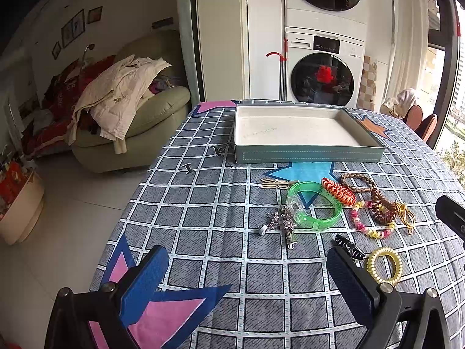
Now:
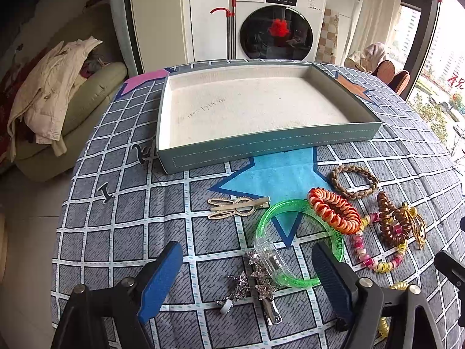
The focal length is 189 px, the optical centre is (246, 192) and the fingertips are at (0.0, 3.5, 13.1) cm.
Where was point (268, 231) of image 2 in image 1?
[295, 198]
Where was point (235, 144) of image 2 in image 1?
[282, 150]
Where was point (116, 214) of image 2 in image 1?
[197, 179]
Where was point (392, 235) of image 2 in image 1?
[382, 216]
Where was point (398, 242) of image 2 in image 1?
[386, 221]
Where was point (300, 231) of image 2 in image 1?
[315, 202]
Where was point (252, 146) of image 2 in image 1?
[292, 154]
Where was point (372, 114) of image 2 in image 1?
[381, 144]
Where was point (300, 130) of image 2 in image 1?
[325, 147]
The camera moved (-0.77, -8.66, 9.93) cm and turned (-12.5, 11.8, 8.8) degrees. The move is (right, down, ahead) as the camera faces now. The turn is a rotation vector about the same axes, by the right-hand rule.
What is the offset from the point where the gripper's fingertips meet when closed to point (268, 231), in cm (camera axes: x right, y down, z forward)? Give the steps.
Match in image 1: (295, 198)
Lens distortion: small
With the camera's turn undone = (295, 198) rotated by (12.5, -11.8, -8.8) degrees = (253, 152)
Disparity in y = 152 - 231 = -79 px
Pixels from centre = 152 - 192 = -40 px
Depth = (focal length * move down - pixels from centre * move ahead) / disparity = (189 * (-8.66) - (-40) * 9.93) / (-79) = (-1636.74 - (-397.2)) / (-79) = -1239.54 / (-79) = 15.7 cm
Right of the camera = (x - centre x) * depth / focal length = (268 - 246) * 15.7 / 189 = 1.8 cm
Down from the camera = (y - centre y) * depth / focal length = (231 - 192) * 15.7 / 189 = 3.2 cm
Offset = (right, down, depth) - fingertips = (1.8, 3.2, 15.7) - (0.0, 3.5, 13.1) = (1.8, -0.3, 2.6) cm
Would closing now pinch that exact spot? no
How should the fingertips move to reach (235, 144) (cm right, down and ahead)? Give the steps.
Match in image 1: (282, 150)
Lens distortion: small
With the camera's turn undone = (282, 150) rotated by (12.5, -11.8, -8.8) degrees = (233, 102)
Disparity in y = 102 - 144 = -42 px
Pixels from centre = 102 - 192 = -90 px
Depth = (focal length * move down - pixels from centre * move ahead) / disparity = (189 * (-8.66) - (-90) * 9.93) / (-42) = (-1636.74 - (-893.7)) / (-42) = -743.04 / (-42) = 17.7 cm
Right of the camera ≈ -1.1 cm
Down from the camera ≈ -4.7 cm
Offset = (right, down, depth) - fingertips = (-1.1, -4.7, 17.7) - (0.0, 3.5, 13.1) = (-1.1, -8.2, 4.6) cm
Would closing now pinch that exact spot? no
